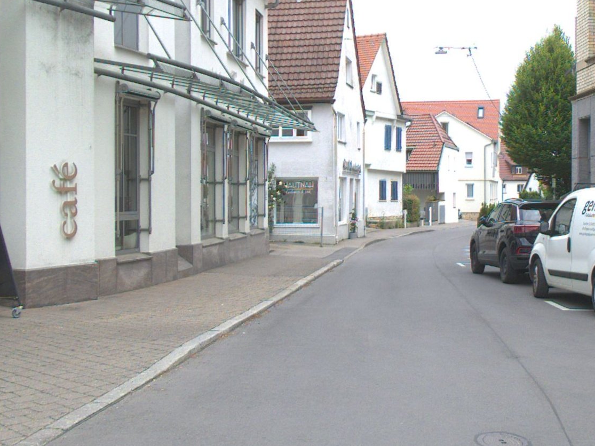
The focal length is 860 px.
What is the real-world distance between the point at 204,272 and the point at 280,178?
14.1 meters

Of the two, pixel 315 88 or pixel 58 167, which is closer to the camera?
pixel 58 167

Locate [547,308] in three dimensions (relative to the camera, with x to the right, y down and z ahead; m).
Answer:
(3.56, 1.16, 12.11)

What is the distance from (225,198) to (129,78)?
6104 mm

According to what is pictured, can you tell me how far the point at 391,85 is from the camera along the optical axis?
47615 millimetres

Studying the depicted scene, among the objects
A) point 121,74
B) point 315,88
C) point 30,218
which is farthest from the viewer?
point 315,88

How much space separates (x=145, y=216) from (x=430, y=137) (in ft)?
174

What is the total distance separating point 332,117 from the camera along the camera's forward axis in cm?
3084

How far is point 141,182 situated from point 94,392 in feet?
26.1

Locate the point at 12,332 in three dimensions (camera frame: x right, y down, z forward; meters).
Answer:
(-3.09, 1.13, 9.74)

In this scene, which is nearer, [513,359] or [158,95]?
[513,359]

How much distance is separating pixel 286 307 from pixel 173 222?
3939 millimetres

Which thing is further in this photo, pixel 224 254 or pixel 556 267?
pixel 224 254

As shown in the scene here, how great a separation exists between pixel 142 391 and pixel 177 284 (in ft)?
27.3

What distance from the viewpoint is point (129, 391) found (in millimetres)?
7104

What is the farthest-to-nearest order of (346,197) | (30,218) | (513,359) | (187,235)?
(346,197) > (187,235) > (30,218) > (513,359)

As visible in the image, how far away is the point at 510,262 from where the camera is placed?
1565 cm

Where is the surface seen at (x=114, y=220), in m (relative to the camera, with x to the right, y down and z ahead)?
(-2.80, -0.05, 13.59)

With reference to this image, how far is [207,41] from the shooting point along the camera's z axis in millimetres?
18149

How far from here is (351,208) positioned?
35.0m

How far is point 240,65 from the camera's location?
69.6 ft

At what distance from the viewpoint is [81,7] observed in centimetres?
1231

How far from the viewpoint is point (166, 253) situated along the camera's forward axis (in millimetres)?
15287
